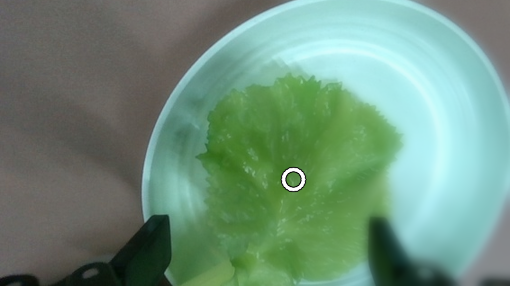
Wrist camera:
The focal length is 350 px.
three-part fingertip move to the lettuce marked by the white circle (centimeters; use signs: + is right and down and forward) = (1.1, -2.9, -0.4)
